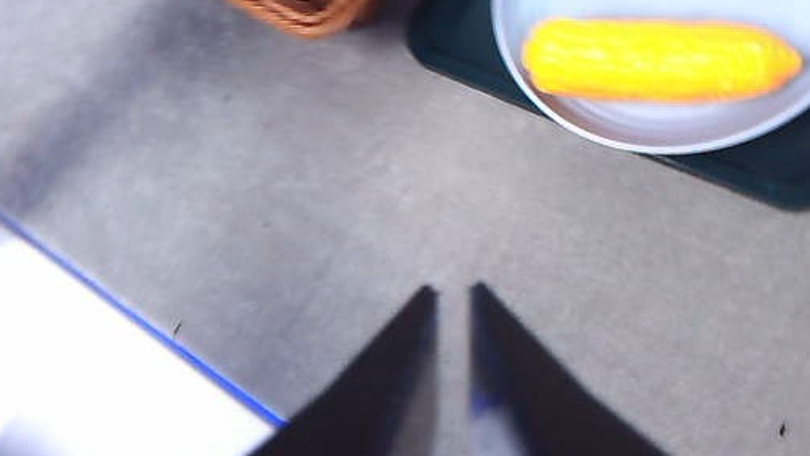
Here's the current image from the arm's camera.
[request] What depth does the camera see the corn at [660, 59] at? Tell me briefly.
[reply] The corn at [660, 59] is at a depth of 36.4 centimeters.
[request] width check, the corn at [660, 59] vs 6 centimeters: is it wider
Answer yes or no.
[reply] no
